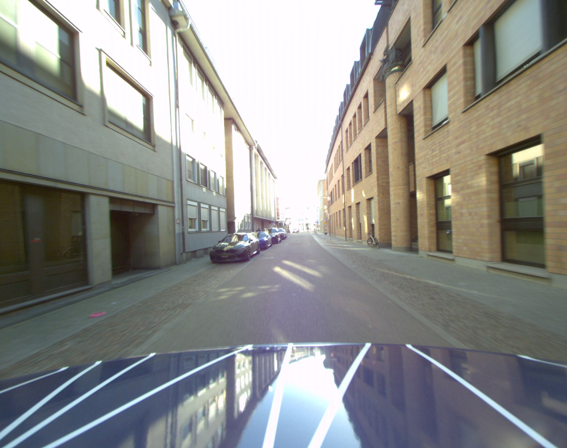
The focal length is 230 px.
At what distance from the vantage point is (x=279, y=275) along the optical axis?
7.92 m

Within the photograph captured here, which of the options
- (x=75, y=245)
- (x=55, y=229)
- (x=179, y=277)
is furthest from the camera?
(x=179, y=277)

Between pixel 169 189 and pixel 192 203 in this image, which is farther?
pixel 192 203

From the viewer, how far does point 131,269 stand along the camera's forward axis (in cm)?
936

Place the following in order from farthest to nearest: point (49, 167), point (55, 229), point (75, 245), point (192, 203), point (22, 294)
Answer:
point (192, 203) → point (75, 245) → point (55, 229) → point (49, 167) → point (22, 294)

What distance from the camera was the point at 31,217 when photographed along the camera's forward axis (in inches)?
204

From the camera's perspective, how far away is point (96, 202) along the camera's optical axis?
263 inches

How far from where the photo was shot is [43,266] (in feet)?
18.4

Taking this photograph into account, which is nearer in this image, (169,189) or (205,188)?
(169,189)

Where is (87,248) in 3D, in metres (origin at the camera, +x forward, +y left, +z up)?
(6.34, 5.49, -0.68)

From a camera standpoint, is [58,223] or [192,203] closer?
[58,223]

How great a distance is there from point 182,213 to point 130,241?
2.49 meters

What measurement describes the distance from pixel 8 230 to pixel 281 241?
22.4 m

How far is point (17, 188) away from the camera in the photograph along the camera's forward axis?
4.81 metres

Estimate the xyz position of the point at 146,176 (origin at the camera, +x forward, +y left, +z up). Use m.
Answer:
(8.91, 5.39, 1.83)

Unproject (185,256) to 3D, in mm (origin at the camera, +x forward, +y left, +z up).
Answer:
(11497, 5087, -1617)

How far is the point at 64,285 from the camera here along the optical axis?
18.9 ft

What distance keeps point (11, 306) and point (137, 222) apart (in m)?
5.01

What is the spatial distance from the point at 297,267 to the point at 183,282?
13.9ft

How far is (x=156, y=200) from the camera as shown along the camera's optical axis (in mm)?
9323

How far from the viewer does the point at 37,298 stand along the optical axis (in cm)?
520

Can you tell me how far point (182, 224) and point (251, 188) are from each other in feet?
54.9

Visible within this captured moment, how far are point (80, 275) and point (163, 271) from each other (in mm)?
3457
